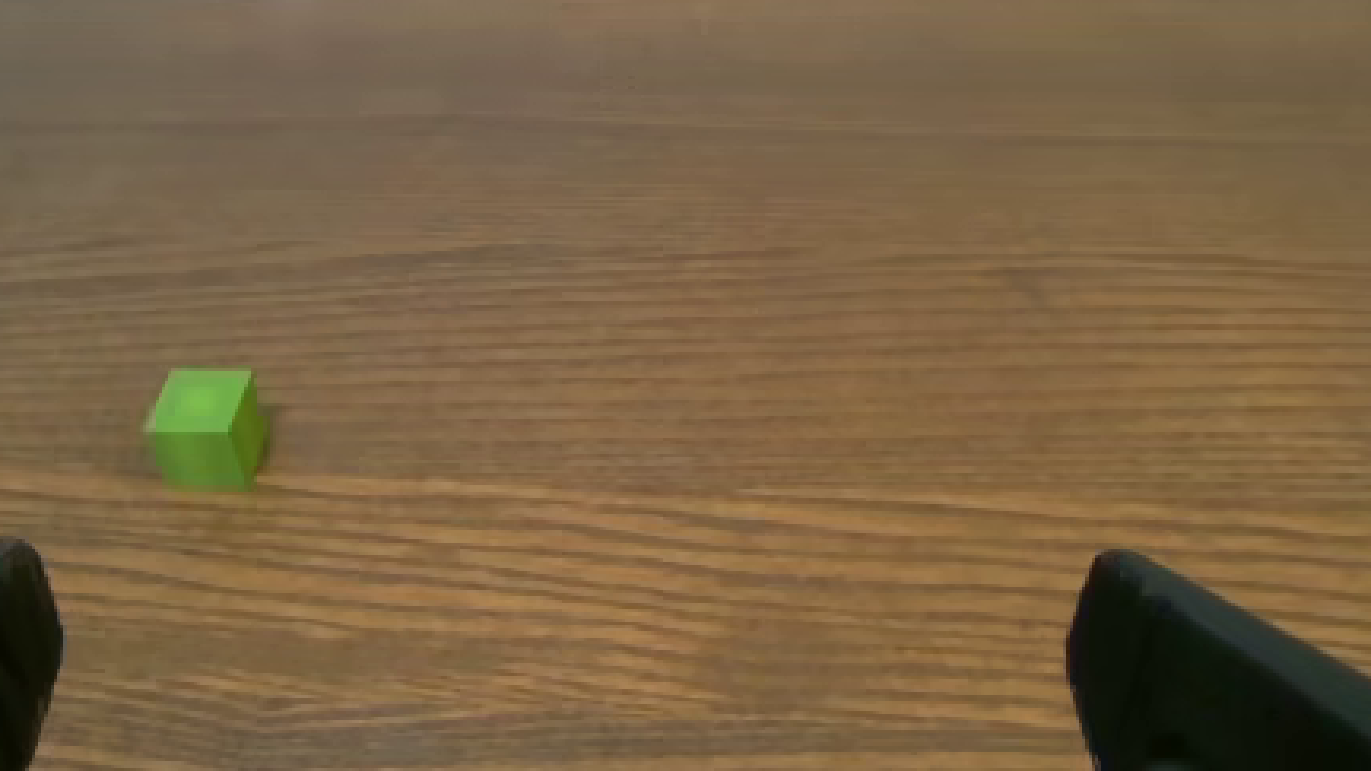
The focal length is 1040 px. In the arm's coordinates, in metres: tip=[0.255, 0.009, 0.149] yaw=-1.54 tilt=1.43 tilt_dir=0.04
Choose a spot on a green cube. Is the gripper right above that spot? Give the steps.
Green cube: at (201, 426)
Where the gripper would land: below the picture
Error right in the picture ≈ -0.116 m
Error up in the picture ≈ 0.165 m
Picture right, in the arm's axes = (cos(yaw), sin(yaw)) = (cos(-1.54), sin(-1.54)) = (0.031, -1.000)
Picture up, in the arm's axes = (-sin(yaw), cos(yaw)) = (1.000, 0.031)
Move = error right × picture right + error up × picture up = -0.116 × (0.031, -1.000) + 0.165 × (1.000, 0.031) = (0.161, 0.121) m
Target = tip + move = (0.255, 0.009) + (0.161, 0.121) = (0.416, 0.130) m
Distance to move = √(0.161² + 0.121²) = 0.201 m
Lined up (within 0.02 m)? 0.201 ≥ 0.02, so no
